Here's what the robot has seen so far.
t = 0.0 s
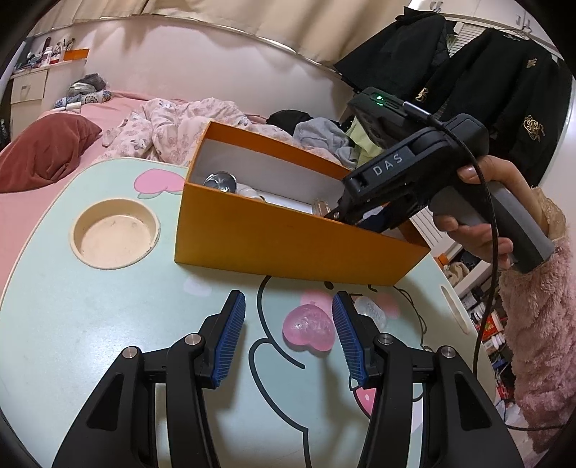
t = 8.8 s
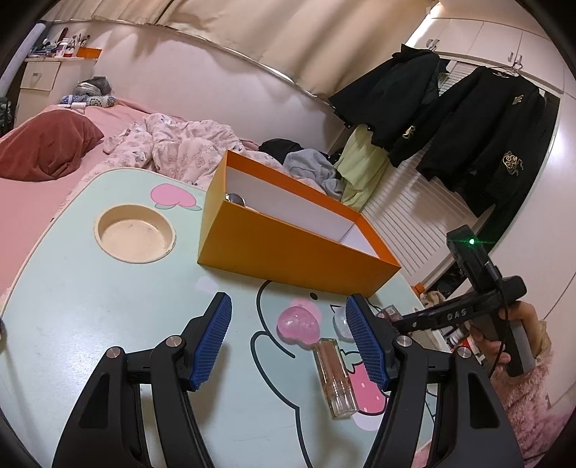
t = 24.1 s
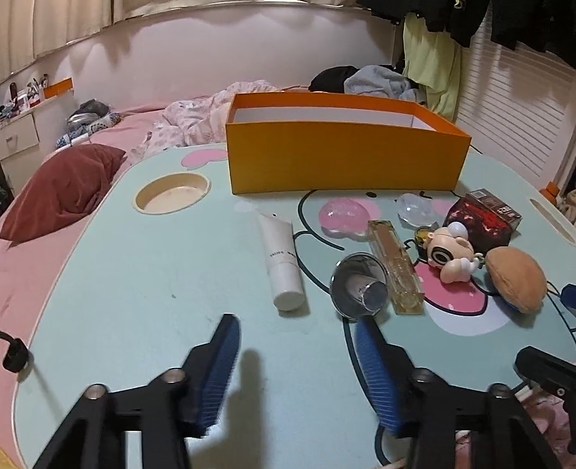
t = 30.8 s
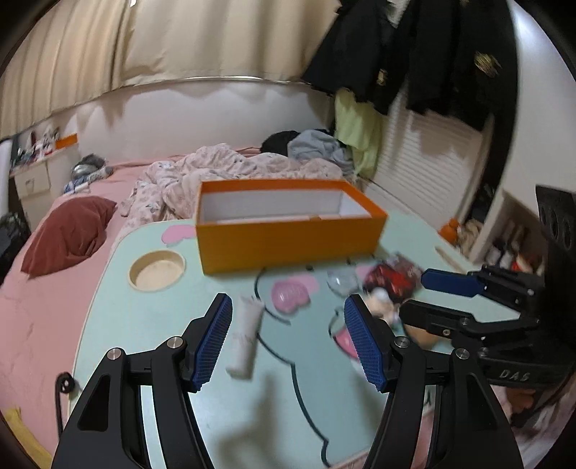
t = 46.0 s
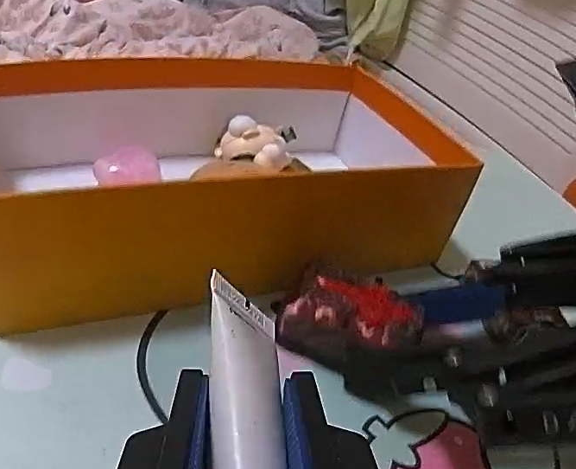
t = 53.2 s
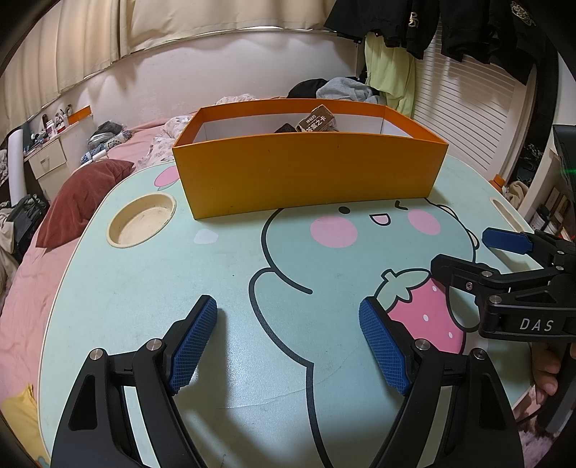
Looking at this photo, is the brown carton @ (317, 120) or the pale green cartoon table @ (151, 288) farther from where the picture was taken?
the brown carton
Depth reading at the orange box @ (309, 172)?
16.3 cm
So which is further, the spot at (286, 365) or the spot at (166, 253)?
the spot at (166, 253)
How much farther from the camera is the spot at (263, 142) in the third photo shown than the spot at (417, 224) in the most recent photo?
4.6 cm
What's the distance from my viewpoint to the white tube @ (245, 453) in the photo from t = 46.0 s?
10.3 cm
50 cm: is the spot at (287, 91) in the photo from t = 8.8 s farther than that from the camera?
yes
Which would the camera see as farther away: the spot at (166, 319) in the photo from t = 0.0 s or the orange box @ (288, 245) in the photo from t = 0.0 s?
the orange box @ (288, 245) in the photo from t = 0.0 s
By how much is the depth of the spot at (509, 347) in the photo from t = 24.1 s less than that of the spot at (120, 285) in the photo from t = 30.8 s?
8.0 cm
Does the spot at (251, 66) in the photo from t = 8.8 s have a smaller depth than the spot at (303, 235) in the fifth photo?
no
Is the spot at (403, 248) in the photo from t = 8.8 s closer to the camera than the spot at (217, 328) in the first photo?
no
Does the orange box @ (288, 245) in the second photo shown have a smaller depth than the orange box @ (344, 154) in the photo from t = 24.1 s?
yes
